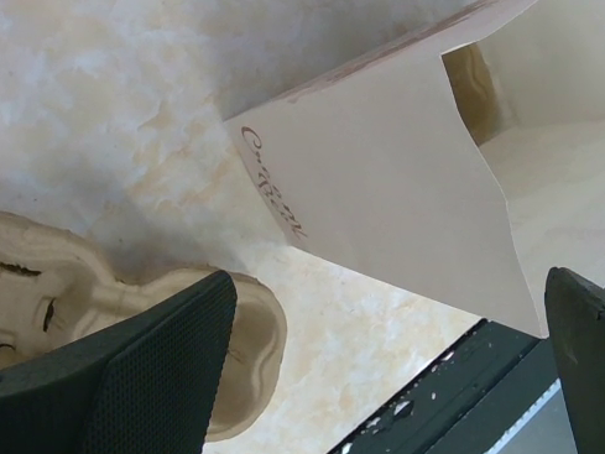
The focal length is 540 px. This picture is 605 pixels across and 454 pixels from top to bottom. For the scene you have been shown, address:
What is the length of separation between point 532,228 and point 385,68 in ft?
0.439

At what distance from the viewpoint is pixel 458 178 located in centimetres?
18.6

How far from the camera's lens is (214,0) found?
15.88 inches

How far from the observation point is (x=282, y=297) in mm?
442

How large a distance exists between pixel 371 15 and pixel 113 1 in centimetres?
19.8

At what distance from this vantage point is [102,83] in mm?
385

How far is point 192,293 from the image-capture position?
128 mm

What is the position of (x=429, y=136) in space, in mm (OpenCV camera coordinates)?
(46, -32, 186)

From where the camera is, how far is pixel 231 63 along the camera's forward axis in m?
0.412

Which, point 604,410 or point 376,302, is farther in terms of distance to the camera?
point 376,302

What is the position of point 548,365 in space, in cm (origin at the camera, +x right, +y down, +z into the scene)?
(26.4, 15.0, 54.3)

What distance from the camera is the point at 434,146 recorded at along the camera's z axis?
0.610ft

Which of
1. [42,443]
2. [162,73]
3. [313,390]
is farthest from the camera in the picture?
[313,390]

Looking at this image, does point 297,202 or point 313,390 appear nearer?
point 297,202

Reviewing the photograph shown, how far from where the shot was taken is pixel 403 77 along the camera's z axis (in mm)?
180

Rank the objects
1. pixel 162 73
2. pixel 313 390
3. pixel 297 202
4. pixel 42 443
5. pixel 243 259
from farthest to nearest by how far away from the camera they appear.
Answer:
1. pixel 313 390
2. pixel 243 259
3. pixel 162 73
4. pixel 297 202
5. pixel 42 443

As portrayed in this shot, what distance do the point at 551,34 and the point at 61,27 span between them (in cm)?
33.2

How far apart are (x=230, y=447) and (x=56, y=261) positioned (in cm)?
20.9

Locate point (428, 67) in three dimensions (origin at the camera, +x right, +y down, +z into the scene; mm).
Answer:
(40, -51, 165)

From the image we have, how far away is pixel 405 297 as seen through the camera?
48.1 cm

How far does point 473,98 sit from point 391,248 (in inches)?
9.46

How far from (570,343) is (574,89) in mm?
306

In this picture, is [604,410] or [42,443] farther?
[604,410]
